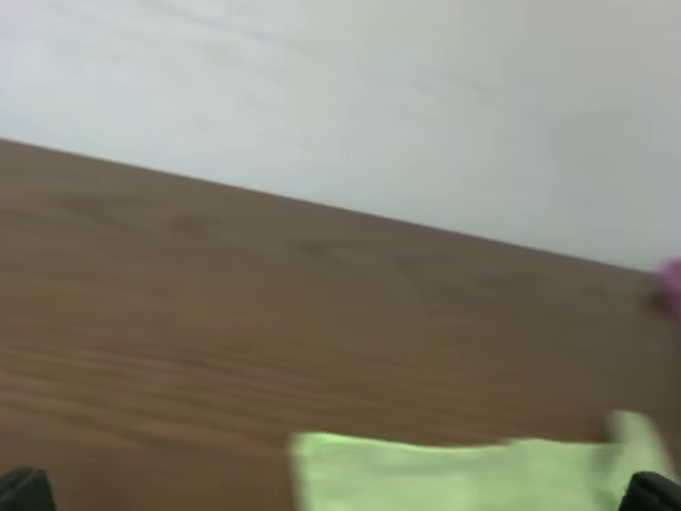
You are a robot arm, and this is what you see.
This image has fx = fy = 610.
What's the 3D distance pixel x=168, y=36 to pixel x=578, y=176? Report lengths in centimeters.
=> 46.6 cm
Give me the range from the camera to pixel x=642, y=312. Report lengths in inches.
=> 27.4 in
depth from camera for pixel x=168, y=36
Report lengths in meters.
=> 0.545 m
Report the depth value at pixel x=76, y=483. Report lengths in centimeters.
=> 27.7 cm
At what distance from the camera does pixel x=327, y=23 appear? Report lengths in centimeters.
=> 57.0 cm
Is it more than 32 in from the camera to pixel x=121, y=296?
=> no
